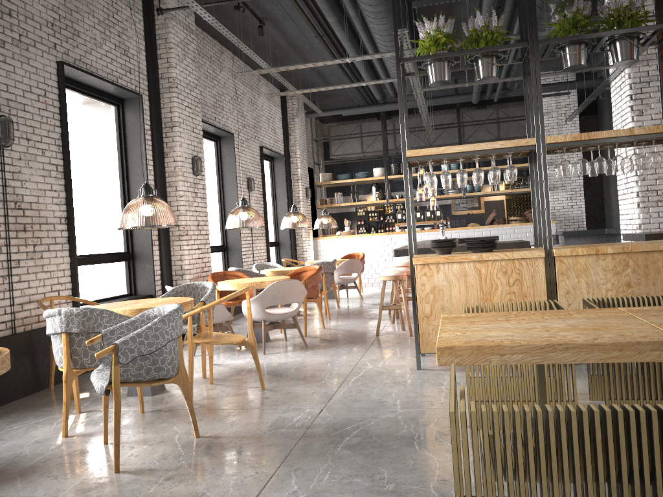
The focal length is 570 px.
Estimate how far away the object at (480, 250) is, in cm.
542.4
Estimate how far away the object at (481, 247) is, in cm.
542.4
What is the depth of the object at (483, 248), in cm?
542.3
